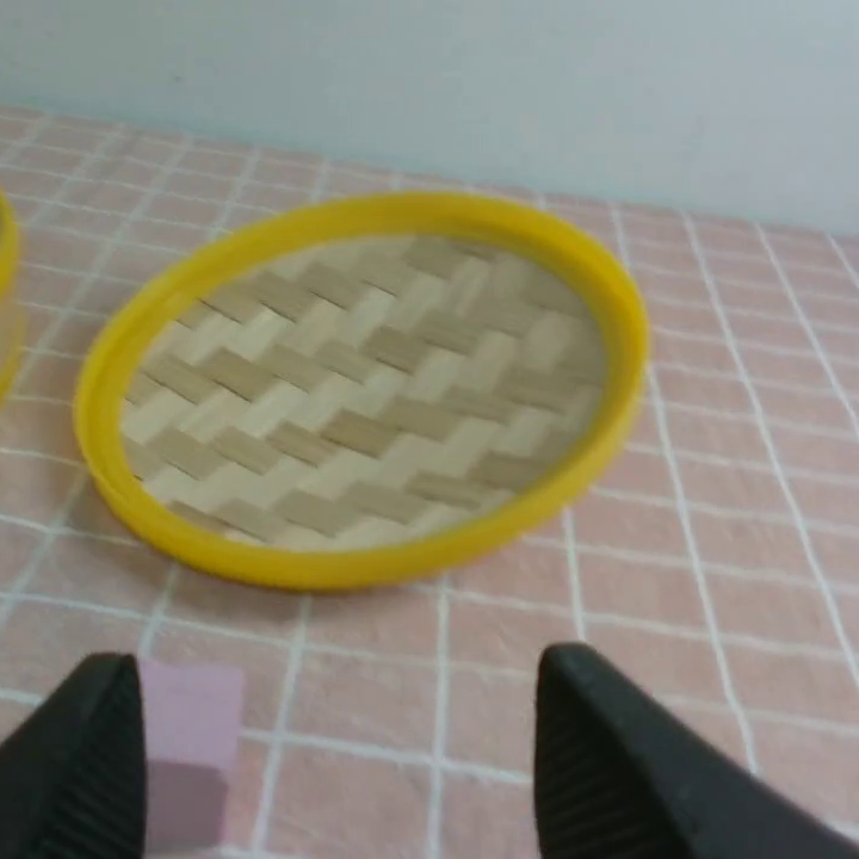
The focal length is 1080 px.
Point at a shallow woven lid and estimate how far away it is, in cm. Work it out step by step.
Pixel: (363, 395)
Edges: (123, 436), (604, 350)
Apparent size = √((604 − 123)² + (436 − 350)²) = 489 px
Physical size ≈ 19.1 cm
Depth = focal length × physical size / apparent size = 1080 × 19.1 / 489 = 42.2 cm
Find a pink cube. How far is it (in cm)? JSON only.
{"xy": [193, 693], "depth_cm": 29.2}
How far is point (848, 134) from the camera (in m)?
0.682
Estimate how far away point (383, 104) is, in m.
0.716
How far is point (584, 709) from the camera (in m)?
0.100
